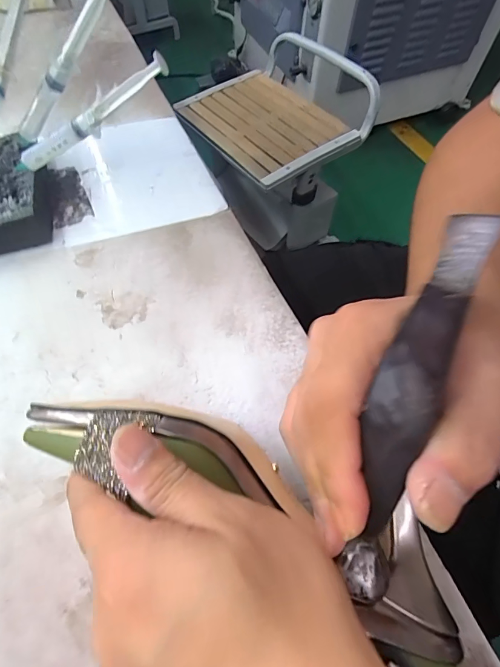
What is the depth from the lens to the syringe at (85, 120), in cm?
30.7
